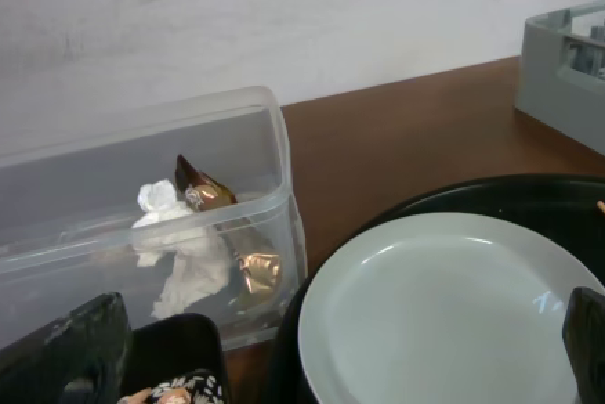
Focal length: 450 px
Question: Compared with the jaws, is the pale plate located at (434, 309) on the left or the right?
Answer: Right

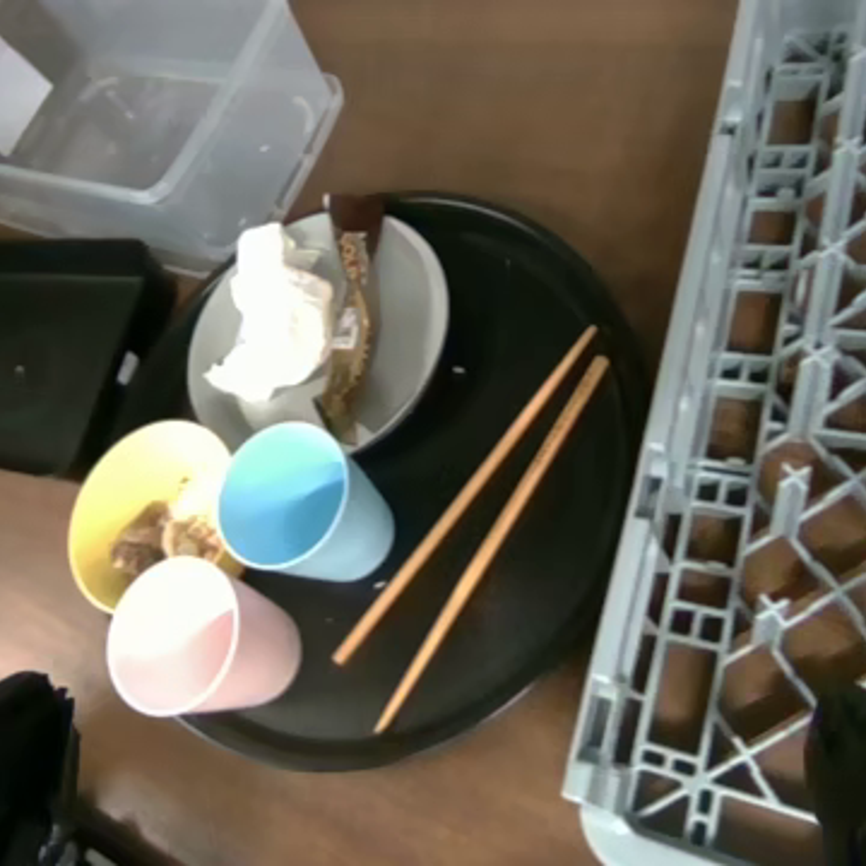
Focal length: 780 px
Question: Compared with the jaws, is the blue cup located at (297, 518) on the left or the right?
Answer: Left

